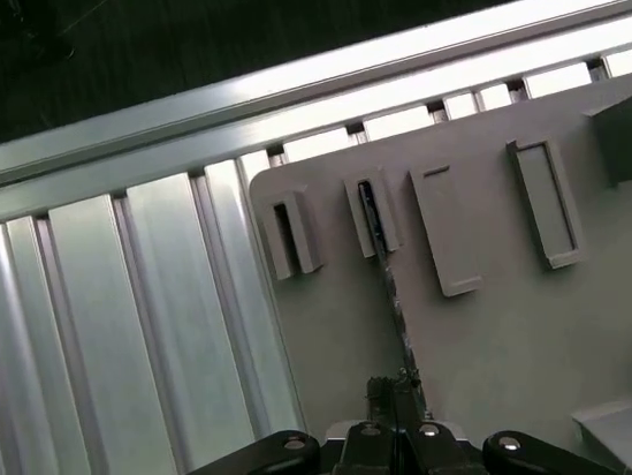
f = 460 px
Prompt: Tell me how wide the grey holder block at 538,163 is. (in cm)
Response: Looks like 1.9 centimeters.

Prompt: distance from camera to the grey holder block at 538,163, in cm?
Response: 19.8 centimeters, roughly.

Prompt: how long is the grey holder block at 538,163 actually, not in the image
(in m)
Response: Roughly 0.054 meters at its longest.

